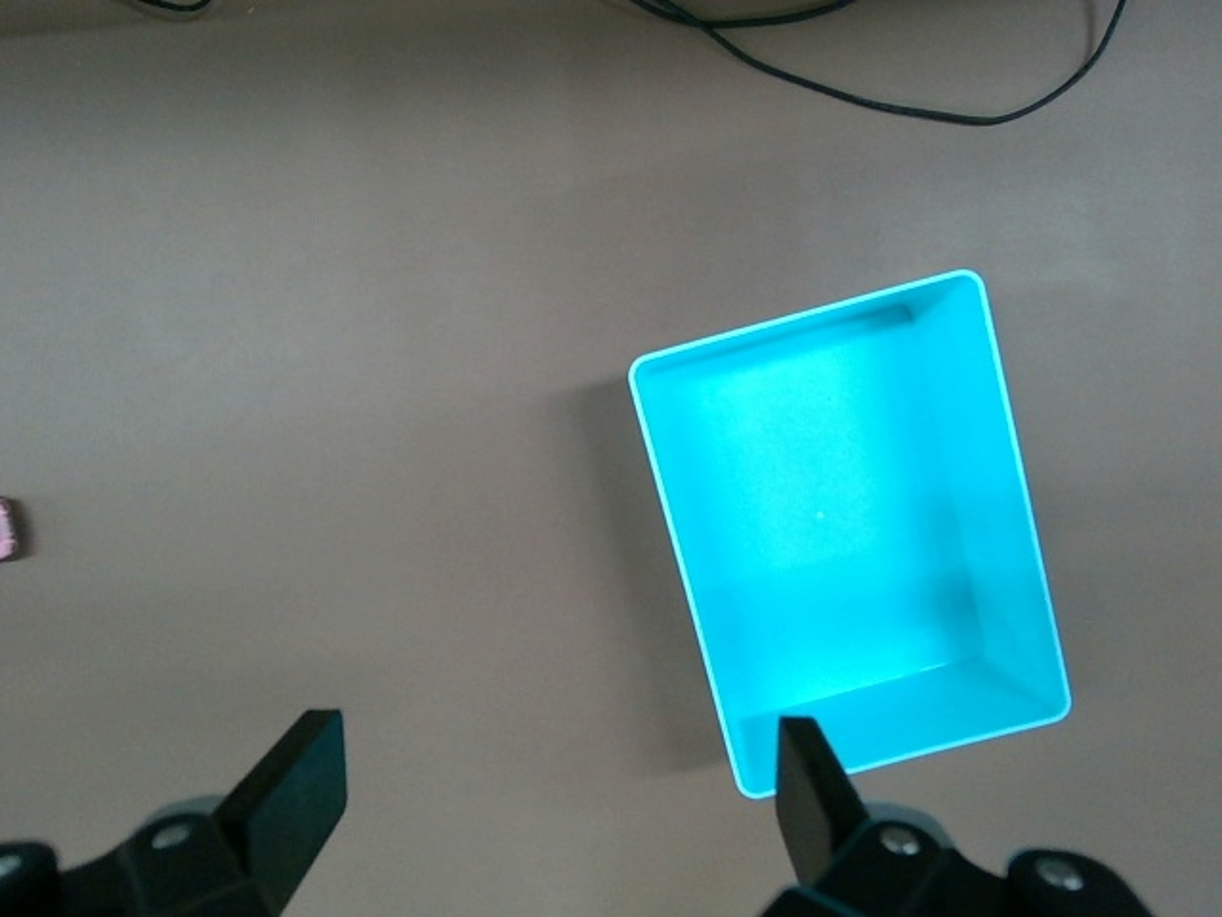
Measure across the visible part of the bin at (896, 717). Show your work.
True span ≈ 25.8 cm
Opposite edges: (683, 580), (1029, 490)
Apparent span = sqrt((1029 - 683)^2 + (580 - 490)^2) = 358 px
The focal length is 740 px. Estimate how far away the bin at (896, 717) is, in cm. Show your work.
Depth = focal length * true span / apparent span = 740 * 25.8 / 358 = 53.3 cm
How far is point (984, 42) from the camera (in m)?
0.559
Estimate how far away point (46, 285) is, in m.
0.577
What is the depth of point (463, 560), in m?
0.600
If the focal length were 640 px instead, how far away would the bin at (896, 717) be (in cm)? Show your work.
Depth = focal length * true span / apparent span = 640 * 25.8 / 358 = 46.1 cm
